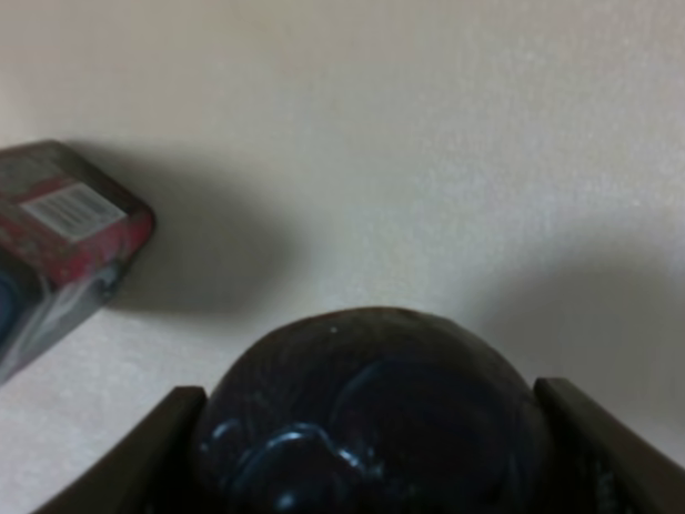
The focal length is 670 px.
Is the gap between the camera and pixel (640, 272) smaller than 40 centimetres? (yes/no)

yes

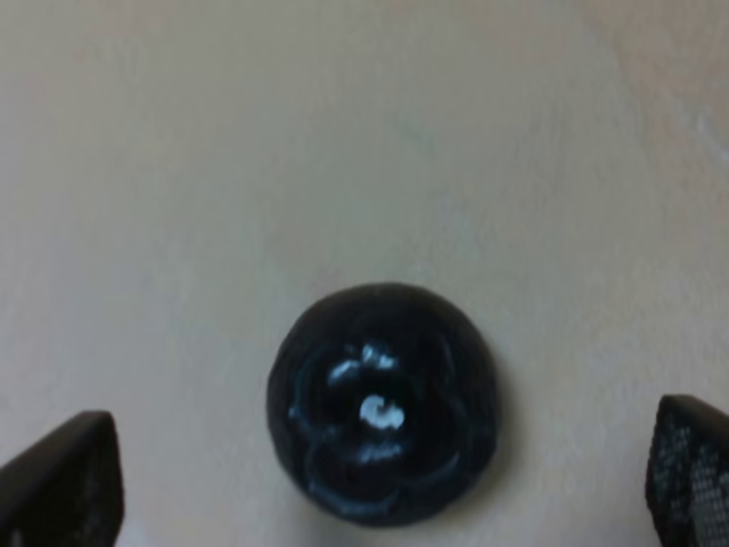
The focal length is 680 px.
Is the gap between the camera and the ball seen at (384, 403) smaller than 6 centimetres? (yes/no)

no

